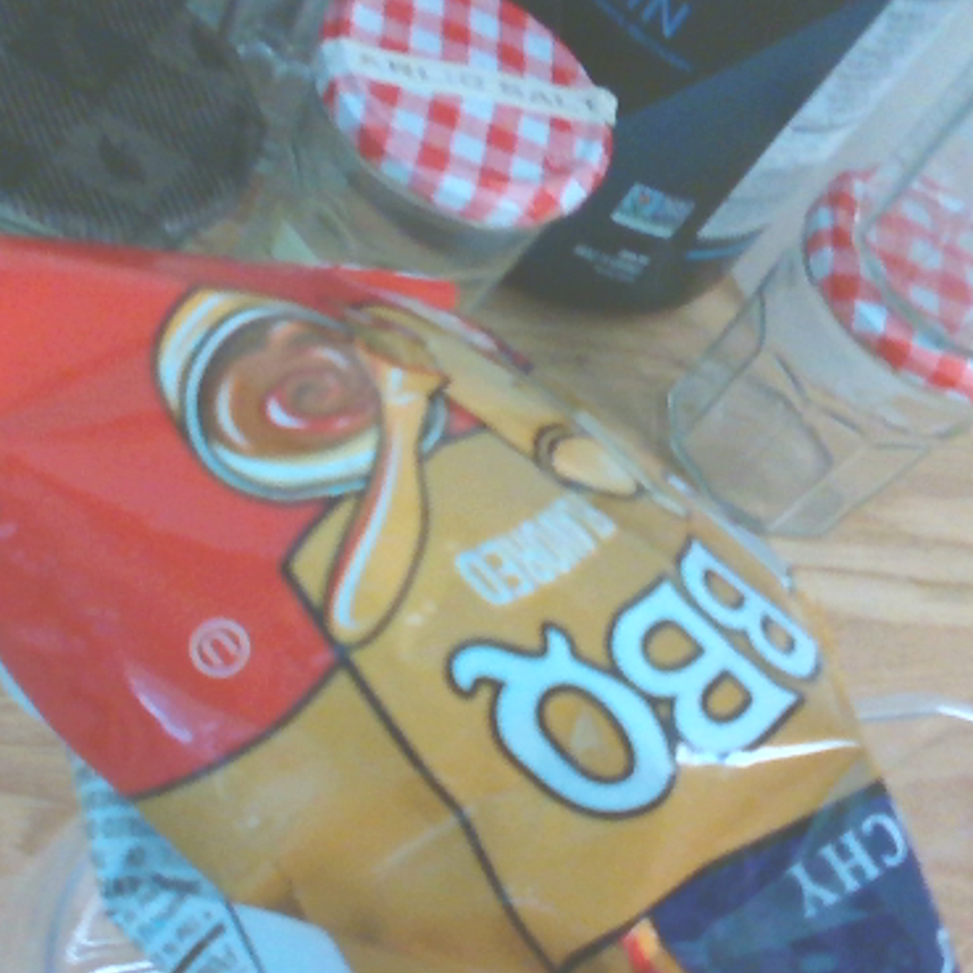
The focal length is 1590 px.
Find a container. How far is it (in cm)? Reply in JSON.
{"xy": [453, 127], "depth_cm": 38.7}
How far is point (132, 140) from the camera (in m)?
0.361
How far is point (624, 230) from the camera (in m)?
0.477
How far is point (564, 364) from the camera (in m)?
0.511
